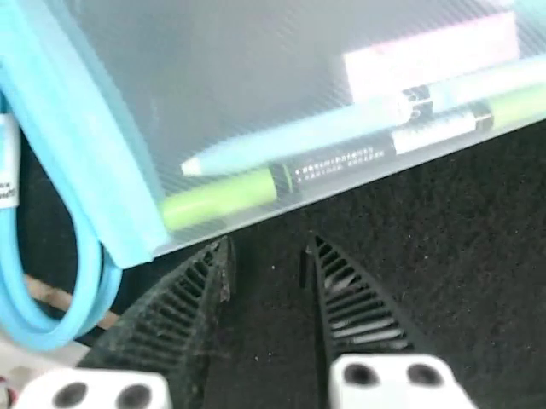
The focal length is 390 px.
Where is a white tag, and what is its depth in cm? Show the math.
Position in the image: (412, 138)
Endpoints: (394, 143), (475, 119)
Size in pixels = sqrt((475 - 394)^2 + (143 - 119)^2) = 84 px
Physical size: about 3.5 cm
Depth = focal length * physical size / size in pixels = 390 * 3.5 / 84 = 16.2 cm
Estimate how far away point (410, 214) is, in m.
0.16
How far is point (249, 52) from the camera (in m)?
0.13
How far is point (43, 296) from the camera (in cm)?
13.8
